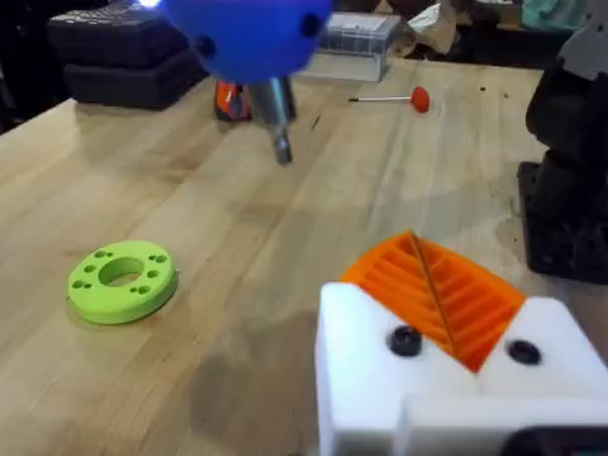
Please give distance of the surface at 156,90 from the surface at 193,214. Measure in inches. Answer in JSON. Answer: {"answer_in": 11.6}
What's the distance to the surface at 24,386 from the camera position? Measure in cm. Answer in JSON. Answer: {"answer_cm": 32.7}
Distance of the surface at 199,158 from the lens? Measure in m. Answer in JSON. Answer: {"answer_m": 0.596}
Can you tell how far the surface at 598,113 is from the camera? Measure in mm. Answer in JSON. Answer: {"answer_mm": 376}
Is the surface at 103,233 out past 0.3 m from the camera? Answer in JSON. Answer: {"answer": true}
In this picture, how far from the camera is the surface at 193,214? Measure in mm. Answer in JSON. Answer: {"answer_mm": 497}
